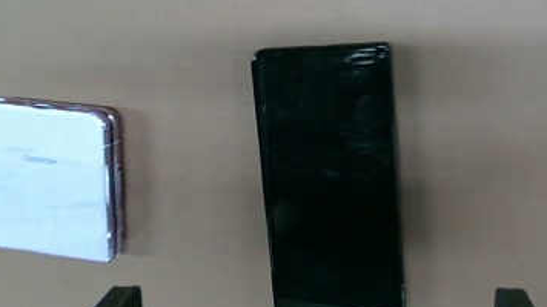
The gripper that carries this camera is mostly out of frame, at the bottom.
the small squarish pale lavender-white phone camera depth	0.322 metres
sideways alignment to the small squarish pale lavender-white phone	left by 0.157 metres
